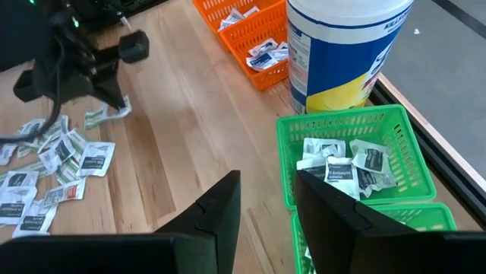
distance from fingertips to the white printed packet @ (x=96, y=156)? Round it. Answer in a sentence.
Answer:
Measured at the fingertips, my distance to the white printed packet @ (x=96, y=156) is 0.38 m.
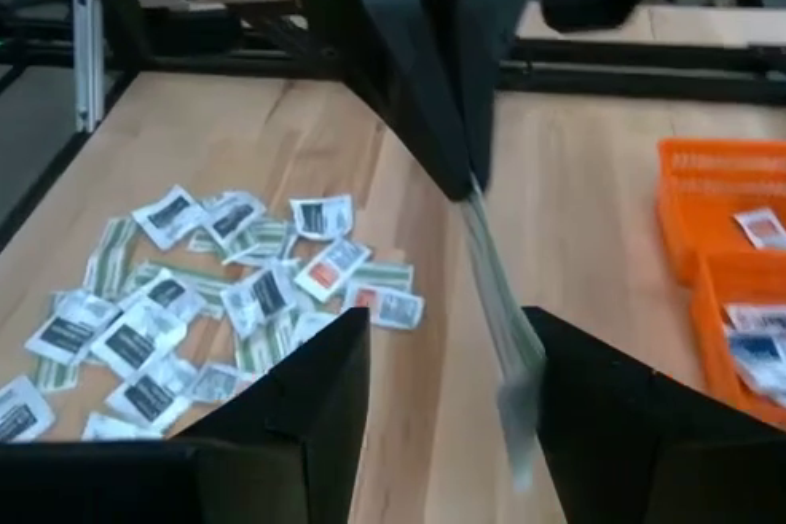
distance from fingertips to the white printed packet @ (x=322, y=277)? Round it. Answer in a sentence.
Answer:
Measured at the fingertips, my distance to the white printed packet @ (x=322, y=277) is 0.32 m.
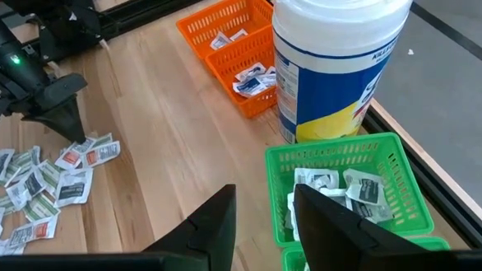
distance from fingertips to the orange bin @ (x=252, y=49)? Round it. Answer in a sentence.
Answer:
Measured at the fingertips, my distance to the orange bin @ (x=252, y=49) is 0.37 m.
